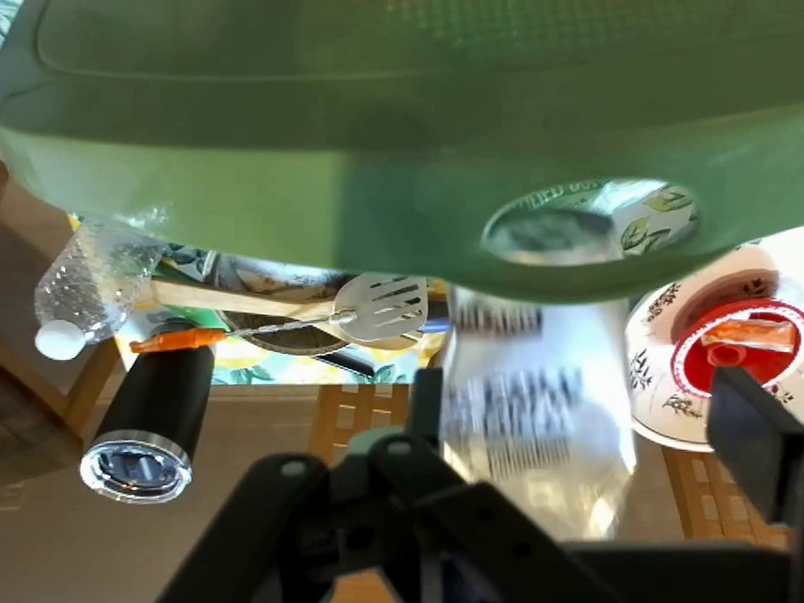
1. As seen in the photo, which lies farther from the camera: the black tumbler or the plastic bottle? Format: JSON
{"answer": "black tumbler"}
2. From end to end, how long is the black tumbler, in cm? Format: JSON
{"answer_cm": 14.6}
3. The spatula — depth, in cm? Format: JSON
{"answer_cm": 60.5}
